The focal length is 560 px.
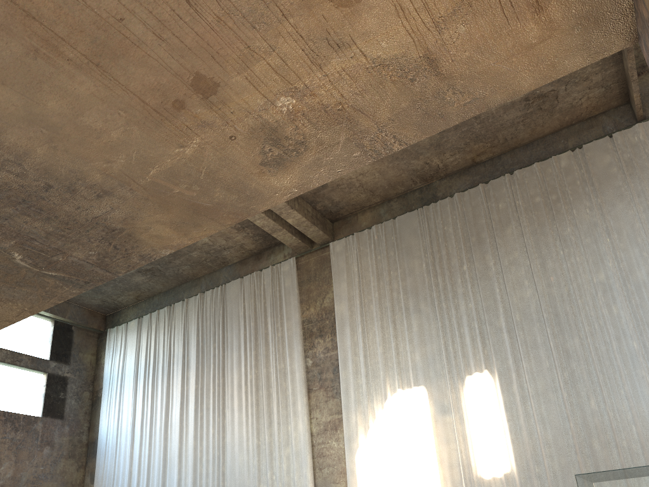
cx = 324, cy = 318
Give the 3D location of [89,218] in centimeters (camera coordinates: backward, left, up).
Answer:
(-445, 188, 80)

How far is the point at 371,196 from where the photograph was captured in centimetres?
1384

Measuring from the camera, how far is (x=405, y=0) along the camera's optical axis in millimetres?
2883

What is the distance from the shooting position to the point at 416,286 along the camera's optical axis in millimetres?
12653

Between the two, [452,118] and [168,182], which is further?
[168,182]

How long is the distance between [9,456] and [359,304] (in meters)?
10.6

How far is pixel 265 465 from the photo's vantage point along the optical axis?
44.2ft

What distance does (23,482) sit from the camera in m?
15.6

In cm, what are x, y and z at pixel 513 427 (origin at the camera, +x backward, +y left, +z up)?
(-1054, -358, -206)

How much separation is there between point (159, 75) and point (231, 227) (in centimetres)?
1158

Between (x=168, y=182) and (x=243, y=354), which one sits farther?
(x=243, y=354)

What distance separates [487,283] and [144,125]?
9384 mm

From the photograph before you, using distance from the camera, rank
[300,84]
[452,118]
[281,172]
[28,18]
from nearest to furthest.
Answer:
[28,18]
[300,84]
[452,118]
[281,172]

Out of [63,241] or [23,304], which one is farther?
[23,304]

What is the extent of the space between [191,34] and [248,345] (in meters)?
12.2

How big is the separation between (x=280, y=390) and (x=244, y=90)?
10.9 meters

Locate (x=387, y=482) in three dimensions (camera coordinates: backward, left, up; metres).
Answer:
(-11.63, -1.32, -3.42)

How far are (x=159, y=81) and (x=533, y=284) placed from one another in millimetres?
9531

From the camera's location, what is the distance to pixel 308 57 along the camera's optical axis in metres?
3.17

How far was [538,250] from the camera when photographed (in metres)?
11.4

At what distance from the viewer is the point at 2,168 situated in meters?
3.84

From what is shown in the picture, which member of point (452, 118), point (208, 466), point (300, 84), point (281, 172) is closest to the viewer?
point (300, 84)

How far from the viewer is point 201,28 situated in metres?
2.95
